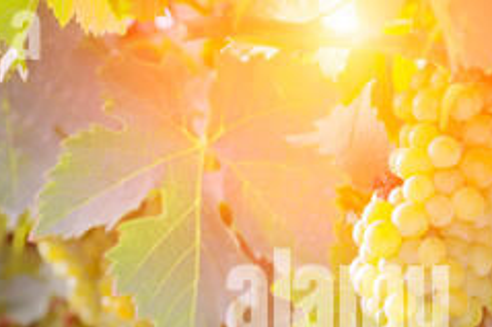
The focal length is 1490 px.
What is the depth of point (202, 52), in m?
0.78
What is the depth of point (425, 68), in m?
0.65
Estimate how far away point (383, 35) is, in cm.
65.1
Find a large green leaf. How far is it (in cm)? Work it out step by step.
Pixel: (196, 182)
Edge pixels: (114, 272), (307, 66)
Span in pixels = √((307 - 114)² + (272 - 66)²) = 282 px
Physical span ≈ 13.8 cm
Depth = focal length × physical span / span in pixels = 1490 × 13.8 / 282 = 72.9 cm
